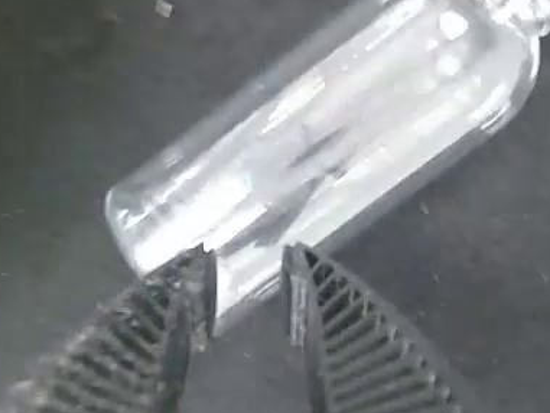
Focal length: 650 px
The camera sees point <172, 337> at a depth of 10.7 centimeters.
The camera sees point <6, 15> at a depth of 16.7 centimeters.
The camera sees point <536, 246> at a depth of 18.2 centimeters.
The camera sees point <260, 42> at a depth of 17.1 centimeters.
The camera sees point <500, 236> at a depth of 18.1 centimeters.
